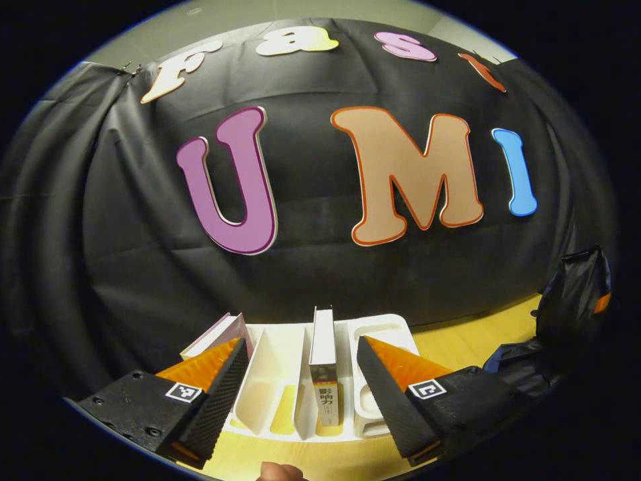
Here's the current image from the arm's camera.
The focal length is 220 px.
lens-to-white bookshelf seen at [281, 374] distance (inches)	14.8
the wooden table seen at [461, 341] camera depth (inches)	16.4
the upright book seen at [324, 364] z-depth (inches)	7.8
point [426, 245] distance to camera (inches)	18.1
point [483, 224] z-depth (inches)	17.1
